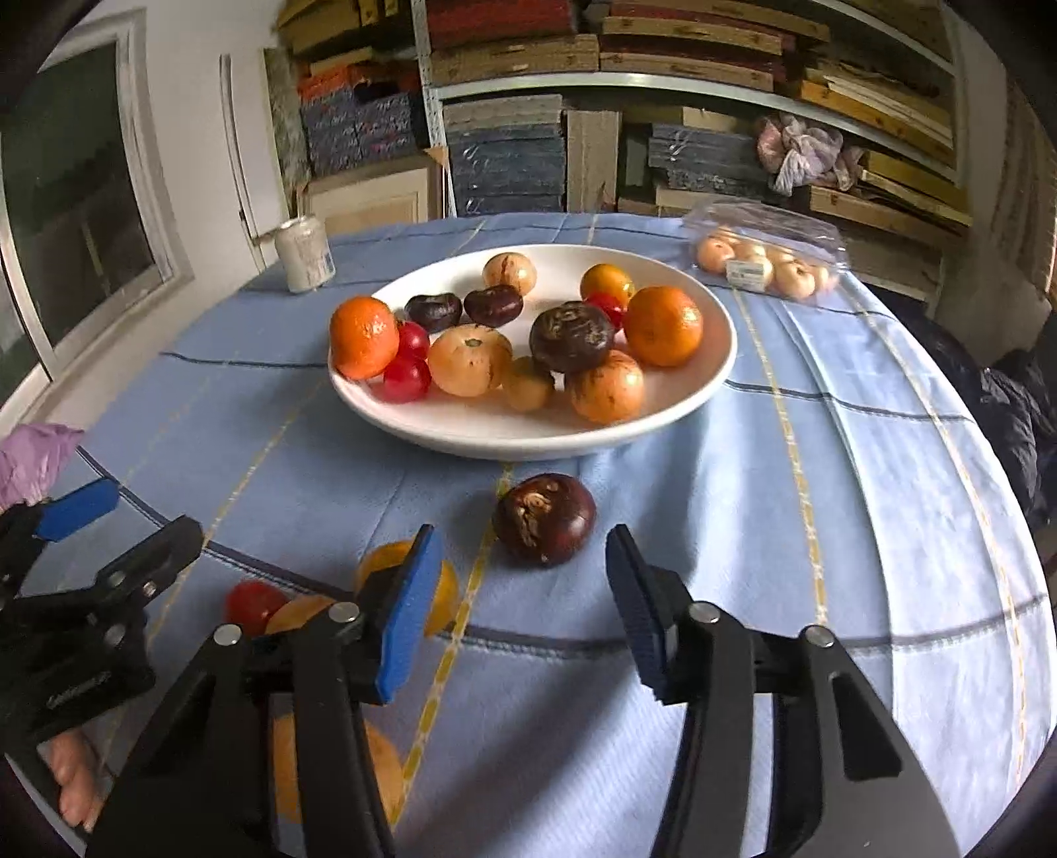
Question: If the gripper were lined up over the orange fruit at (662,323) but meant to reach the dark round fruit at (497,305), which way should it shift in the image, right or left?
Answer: left

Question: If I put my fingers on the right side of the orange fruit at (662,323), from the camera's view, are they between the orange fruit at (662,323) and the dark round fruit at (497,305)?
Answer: no

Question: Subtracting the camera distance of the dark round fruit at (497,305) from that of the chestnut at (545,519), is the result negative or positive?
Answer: negative

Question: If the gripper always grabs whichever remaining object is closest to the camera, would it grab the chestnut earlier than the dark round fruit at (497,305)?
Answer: yes

